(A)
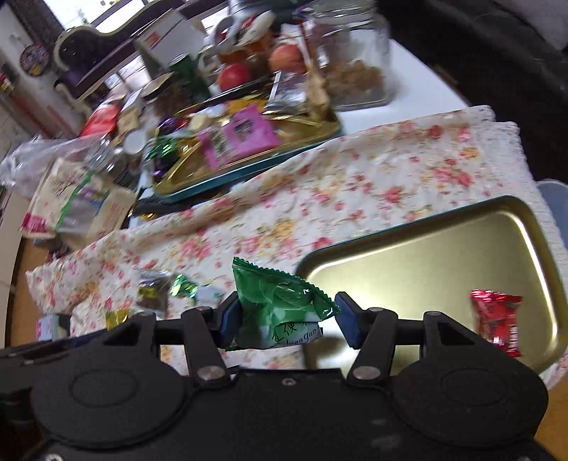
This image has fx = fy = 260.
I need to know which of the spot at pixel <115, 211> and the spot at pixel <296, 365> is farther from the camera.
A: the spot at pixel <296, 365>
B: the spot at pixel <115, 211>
B
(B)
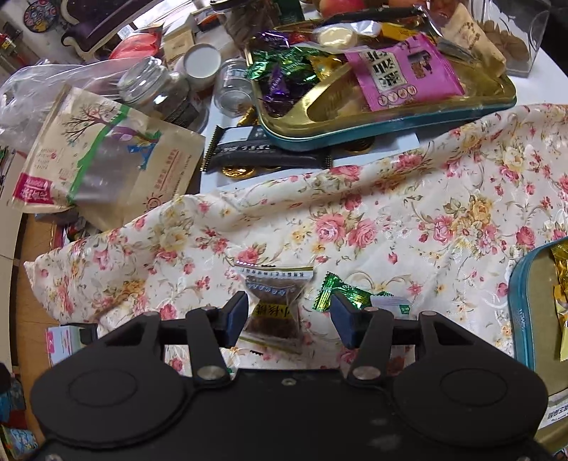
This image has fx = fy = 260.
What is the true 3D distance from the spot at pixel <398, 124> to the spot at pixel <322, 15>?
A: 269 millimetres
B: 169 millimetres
A
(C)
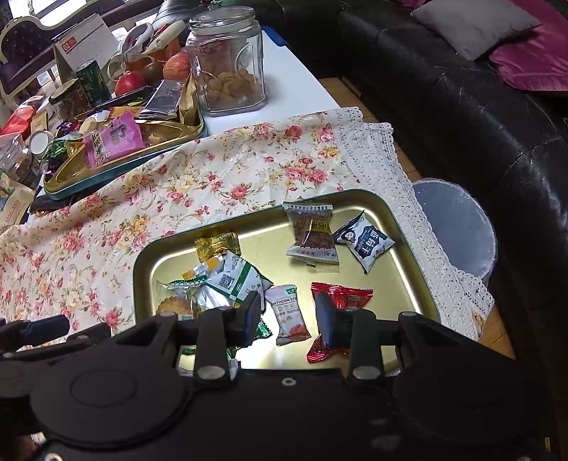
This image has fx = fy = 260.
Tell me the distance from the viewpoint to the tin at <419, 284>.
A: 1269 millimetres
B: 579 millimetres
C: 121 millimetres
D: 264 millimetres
D
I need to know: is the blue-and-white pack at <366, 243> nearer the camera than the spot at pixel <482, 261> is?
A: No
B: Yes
B
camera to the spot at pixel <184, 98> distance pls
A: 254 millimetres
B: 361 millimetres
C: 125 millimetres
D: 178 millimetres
B
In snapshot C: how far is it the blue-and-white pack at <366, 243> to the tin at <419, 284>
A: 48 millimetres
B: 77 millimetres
B
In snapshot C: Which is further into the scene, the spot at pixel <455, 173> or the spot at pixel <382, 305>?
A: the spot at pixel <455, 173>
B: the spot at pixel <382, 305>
A
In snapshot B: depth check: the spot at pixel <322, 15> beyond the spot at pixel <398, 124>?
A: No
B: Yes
B
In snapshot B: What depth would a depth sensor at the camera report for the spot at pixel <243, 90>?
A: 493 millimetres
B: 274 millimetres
B
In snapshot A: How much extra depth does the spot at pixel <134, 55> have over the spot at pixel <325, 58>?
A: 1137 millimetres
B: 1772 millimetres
A
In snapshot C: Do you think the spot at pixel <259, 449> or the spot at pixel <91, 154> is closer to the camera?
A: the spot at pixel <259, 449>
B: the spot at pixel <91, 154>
A
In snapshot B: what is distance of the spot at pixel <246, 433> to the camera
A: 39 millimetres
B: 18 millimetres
A
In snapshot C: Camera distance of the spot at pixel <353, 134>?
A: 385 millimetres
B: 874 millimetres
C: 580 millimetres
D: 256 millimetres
A
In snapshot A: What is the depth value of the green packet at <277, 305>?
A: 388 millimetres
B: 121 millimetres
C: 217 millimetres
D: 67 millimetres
B
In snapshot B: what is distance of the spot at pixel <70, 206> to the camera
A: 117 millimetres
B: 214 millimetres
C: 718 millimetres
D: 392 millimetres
B
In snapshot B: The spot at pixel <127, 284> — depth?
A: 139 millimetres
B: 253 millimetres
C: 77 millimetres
B
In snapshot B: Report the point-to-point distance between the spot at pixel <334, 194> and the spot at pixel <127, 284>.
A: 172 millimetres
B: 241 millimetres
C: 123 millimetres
B
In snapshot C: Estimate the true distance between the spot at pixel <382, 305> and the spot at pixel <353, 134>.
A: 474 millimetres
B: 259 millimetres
B
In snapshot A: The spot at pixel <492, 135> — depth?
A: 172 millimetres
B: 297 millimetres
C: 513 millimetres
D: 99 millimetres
B
